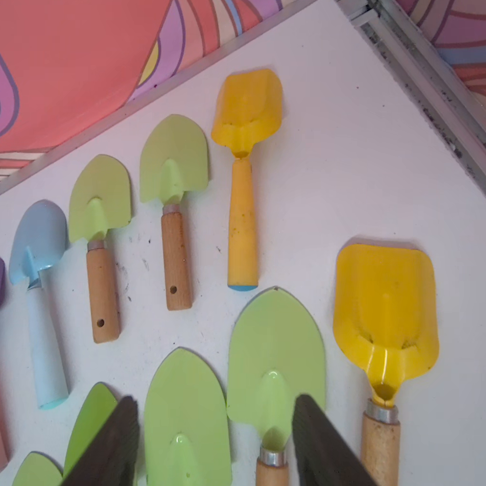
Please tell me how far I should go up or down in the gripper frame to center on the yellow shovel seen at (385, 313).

Down: 2.4 inches.

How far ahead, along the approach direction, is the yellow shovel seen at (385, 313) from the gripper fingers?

4.5 inches.

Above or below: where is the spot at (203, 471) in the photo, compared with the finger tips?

Below.

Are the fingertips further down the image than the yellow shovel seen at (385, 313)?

Yes.

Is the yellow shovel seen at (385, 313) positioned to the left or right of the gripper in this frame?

Right.

